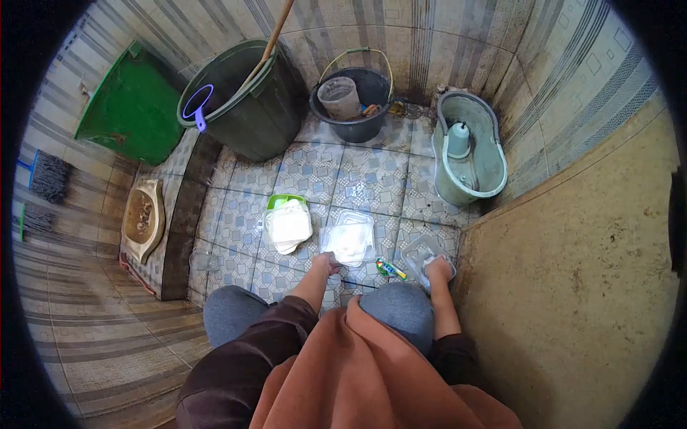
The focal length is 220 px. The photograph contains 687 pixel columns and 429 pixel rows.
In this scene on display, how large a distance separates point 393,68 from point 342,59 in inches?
7.52

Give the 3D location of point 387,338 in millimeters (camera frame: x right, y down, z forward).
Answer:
(57, 173, 287)

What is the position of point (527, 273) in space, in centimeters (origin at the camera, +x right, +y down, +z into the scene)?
(27.5, 8.1, 25.0)

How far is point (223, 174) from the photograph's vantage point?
906 mm

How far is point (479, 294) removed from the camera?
407 millimetres

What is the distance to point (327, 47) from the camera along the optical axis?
0.598m

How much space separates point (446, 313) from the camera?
419 millimetres

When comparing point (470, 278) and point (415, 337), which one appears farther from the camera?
point (470, 278)

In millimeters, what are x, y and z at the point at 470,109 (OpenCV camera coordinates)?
(446, -412, 641)

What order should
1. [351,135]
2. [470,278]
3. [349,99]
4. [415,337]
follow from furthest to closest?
[351,135] → [349,99] → [470,278] → [415,337]

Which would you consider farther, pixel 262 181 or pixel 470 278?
pixel 262 181

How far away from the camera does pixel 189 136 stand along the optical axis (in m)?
0.772

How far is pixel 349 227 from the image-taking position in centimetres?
70.1

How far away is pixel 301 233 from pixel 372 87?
600 mm

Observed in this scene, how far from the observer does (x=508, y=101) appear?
49.9 centimetres

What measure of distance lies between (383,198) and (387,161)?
0.149m

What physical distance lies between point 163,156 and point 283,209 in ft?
2.542

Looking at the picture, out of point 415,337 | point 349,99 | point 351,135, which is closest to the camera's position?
point 415,337

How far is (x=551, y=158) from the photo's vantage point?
30.2 cm

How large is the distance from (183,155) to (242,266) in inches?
22.76

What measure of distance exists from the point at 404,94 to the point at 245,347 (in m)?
0.949

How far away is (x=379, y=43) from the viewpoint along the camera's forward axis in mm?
545
